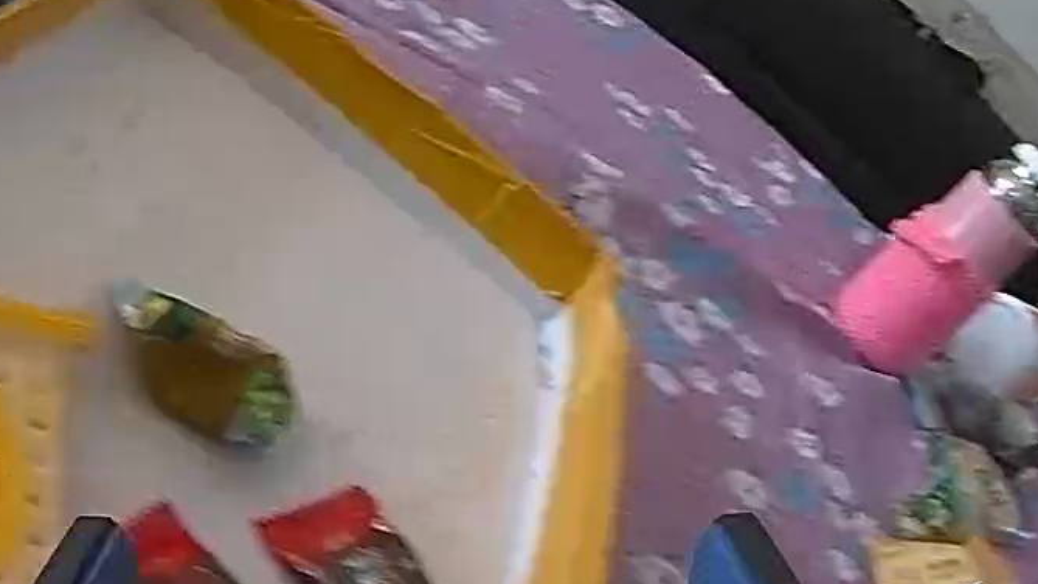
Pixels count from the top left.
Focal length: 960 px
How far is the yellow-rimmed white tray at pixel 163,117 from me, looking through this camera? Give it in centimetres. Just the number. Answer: 32.6
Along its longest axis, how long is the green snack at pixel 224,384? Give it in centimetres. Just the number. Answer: 4.7
